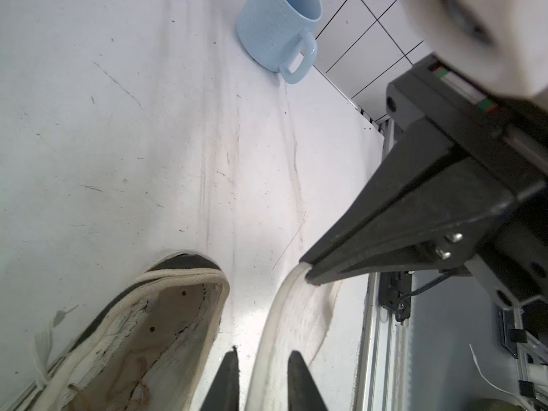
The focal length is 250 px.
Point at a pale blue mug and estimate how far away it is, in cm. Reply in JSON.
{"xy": [275, 23], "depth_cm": 31.7}
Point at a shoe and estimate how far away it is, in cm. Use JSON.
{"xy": [115, 390], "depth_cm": 18.7}
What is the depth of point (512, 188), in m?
0.082
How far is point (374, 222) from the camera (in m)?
0.108
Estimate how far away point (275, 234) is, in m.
0.315
